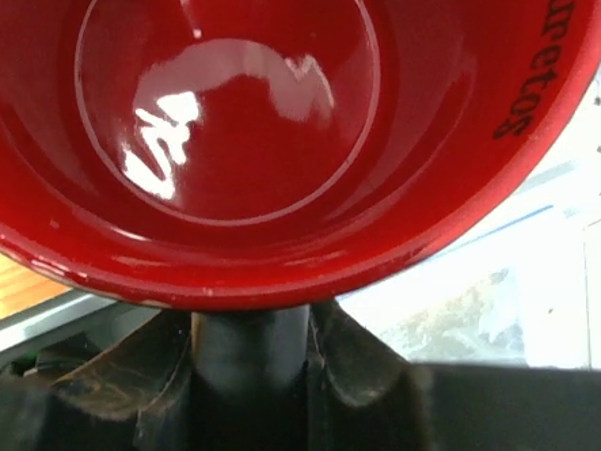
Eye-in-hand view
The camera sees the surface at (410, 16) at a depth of 13.1 centimetres.
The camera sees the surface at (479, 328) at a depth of 36.0 centimetres.
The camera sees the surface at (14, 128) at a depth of 11.0 centimetres.
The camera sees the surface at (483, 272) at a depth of 34.2 centimetres.
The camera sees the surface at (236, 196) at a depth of 14.3 centimetres.
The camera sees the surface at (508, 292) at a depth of 35.7 centimetres.
